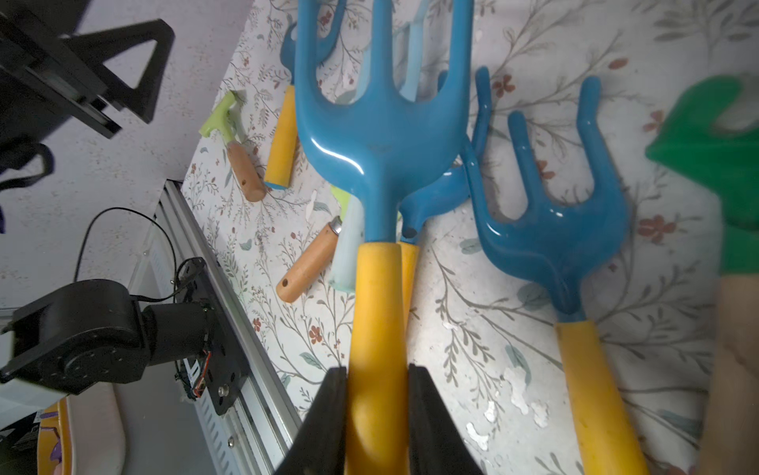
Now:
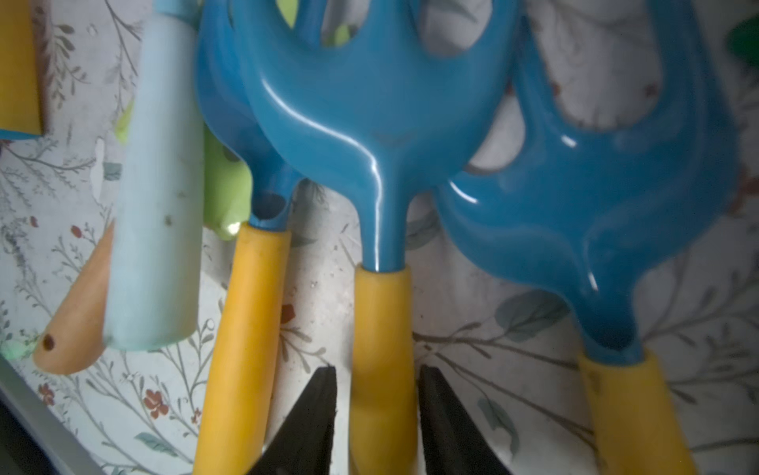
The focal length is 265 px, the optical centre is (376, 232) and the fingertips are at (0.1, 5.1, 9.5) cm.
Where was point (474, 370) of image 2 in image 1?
[503, 327]
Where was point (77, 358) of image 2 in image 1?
[293, 294]
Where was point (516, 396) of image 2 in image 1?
[529, 345]
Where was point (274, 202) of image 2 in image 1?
[411, 231]
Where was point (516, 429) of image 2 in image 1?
[529, 367]
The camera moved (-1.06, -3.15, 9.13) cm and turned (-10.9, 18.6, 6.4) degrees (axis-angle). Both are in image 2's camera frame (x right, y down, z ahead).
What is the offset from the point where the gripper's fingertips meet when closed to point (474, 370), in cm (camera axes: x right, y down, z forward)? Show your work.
Match in image 1: (503, 327)
Lens distortion: small
With the camera's turn undone = (503, 327) rotated by (10.9, -18.6, -6.4) degrees = (411, 259)
Parallax in y = 259 - 370 = -111 px
Pixels from centre = 259 - 232 = 27 px
Depth = (focal length * move down - pixels from centre * move ahead) / parallax = (265 * (-3.15) - 27 * 9.13) / (-111) = (-834.75 - 246.51) / (-111) = -1081.26 / (-111) = 9.7 cm
Right of the camera: about 3.6 cm
Down from the camera: about 4.7 cm
Offset = (right, down, depth) - fingertips = (3.6, 4.7, 9.7) - (0.1, 5.1, 9.5) = (3.5, -0.4, 0.2) cm
Would closing now pinch that exact spot? maybe
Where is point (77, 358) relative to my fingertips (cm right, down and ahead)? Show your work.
Match in image 1: (293, 294)
Lens distortion: small
With the camera's turn undone = (293, 294) rotated by (10.9, -18.6, -6.4) degrees = (195, 263)
Parallax in x = 195 - 77 = 118 px
Pixels from centre = 195 - 376 = -181 px
Depth = (focal length * move right - pixels from centre * move ahead) / parallax = (265 * (-1.06) - (-181) * 9.13) / 118 = (-280.9 - (-1652.53)) / 118 = 1371.63 / 118 = 11.6 cm
Right of the camera: about -13.1 cm
Down from the camera: about 5.1 cm
Offset = (right, down, depth) - fingertips = (-13.1, 5.1, 11.6) - (0.1, 5.1, 9.5) = (-13.2, 0.0, 2.1) cm
Would closing now pinch that exact spot? no
